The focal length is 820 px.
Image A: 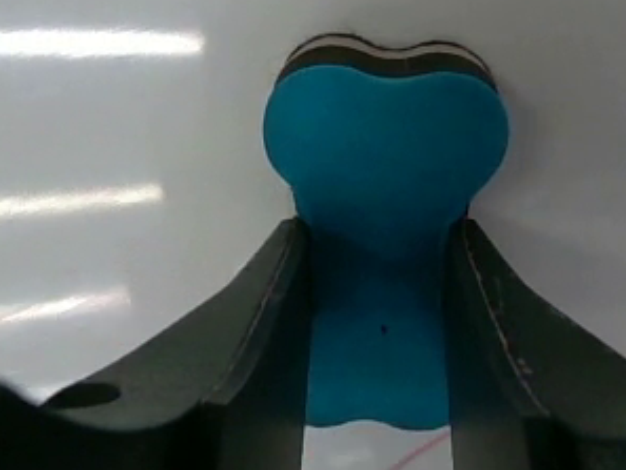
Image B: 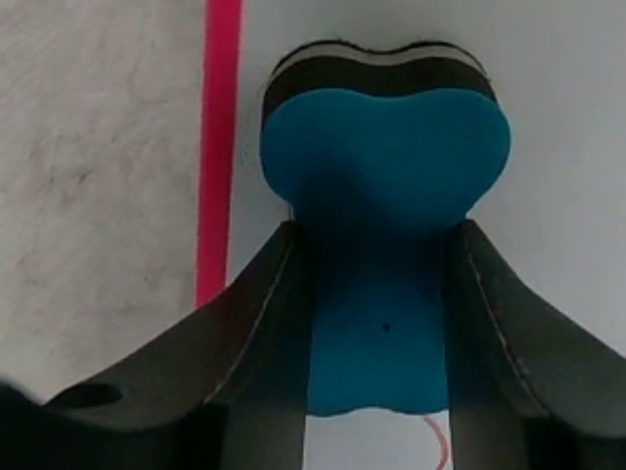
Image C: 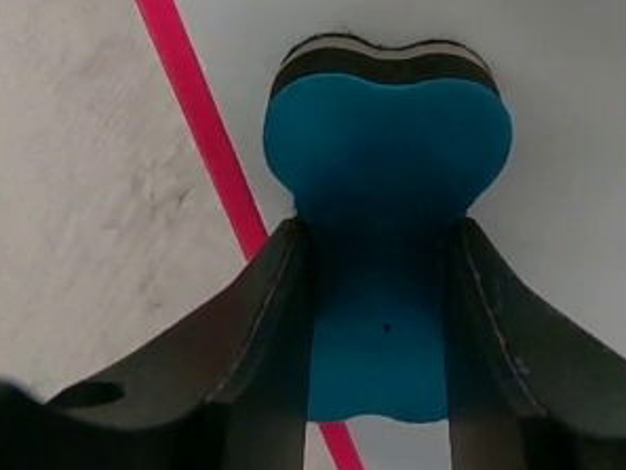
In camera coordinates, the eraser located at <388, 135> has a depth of 13 cm.
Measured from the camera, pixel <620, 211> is 16 cm away.
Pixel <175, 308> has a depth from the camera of 26 cm.
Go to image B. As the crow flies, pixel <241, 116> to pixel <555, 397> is 9 cm.
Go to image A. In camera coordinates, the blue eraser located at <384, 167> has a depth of 13 cm.
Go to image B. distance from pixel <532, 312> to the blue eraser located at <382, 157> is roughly 5 cm
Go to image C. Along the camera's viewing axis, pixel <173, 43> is 14 cm out.
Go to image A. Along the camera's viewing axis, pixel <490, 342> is 9 cm out.
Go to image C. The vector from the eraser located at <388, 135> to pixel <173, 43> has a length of 4 cm.
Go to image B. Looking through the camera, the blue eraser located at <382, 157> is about 14 cm away.
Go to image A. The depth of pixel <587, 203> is 16 cm.
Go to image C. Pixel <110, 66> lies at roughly 27 cm from the camera.
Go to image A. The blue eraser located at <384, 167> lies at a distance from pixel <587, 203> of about 5 cm.
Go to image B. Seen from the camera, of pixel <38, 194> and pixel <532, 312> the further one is pixel <38, 194>.
